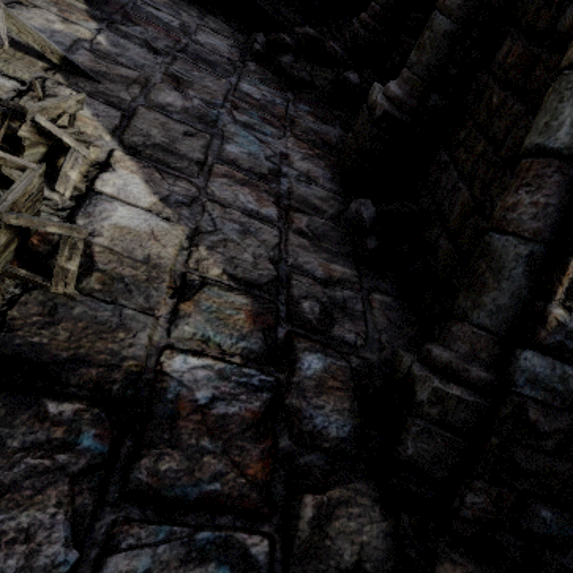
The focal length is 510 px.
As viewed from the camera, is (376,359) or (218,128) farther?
(218,128)

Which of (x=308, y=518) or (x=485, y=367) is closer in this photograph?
(x=308, y=518)

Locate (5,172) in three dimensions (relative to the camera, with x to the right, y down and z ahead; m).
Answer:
(-2.13, -0.83, 4.41)

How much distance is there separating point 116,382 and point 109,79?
4.81 metres

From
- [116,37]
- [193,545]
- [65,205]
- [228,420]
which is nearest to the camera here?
[193,545]

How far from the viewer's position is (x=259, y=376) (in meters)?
3.85

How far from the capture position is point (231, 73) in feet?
29.9

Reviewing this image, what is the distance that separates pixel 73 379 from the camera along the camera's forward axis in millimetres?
3245

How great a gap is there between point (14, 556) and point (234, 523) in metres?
1.06

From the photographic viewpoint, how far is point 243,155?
687 cm

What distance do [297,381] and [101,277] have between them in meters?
1.67

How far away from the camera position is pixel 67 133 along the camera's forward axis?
4.83m

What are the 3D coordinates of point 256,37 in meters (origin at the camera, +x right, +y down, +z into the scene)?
(-0.46, -4.71, 10.65)

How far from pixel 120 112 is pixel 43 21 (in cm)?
211

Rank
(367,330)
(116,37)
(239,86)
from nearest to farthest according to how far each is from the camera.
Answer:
(367,330), (116,37), (239,86)

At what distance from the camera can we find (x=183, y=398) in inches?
135

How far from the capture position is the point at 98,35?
7.83m

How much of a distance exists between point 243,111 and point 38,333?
5532 millimetres

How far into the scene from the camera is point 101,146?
558cm

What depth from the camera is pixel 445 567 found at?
3.07m

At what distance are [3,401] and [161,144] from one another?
3862 mm

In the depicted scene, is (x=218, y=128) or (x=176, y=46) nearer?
(x=218, y=128)

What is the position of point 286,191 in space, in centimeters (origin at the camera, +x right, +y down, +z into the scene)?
(5, -113, 658)
